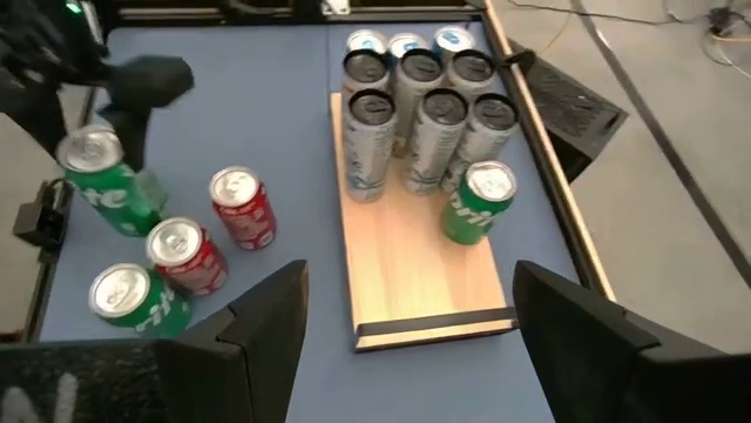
Should the gripper translate right or left in the image frame to decrease separation from the red can located at column 236, row 188?
=> left
The red can located at column 236, row 188 is fixed in place; which horizontal direction should the green Sprite can located at column 123, row 193 be shifted to reach it?
=> right
Assess: does a 10 cm forward motion of the gripper take the fingertips past the red can located at column 236, row 188? Reply YES or NO.
=> NO
Would the fingertips undershoot the level of the green Sprite can located at column 123, row 193 were the gripper moved 20 cm forward along its axis? Reply YES or NO.
=> YES
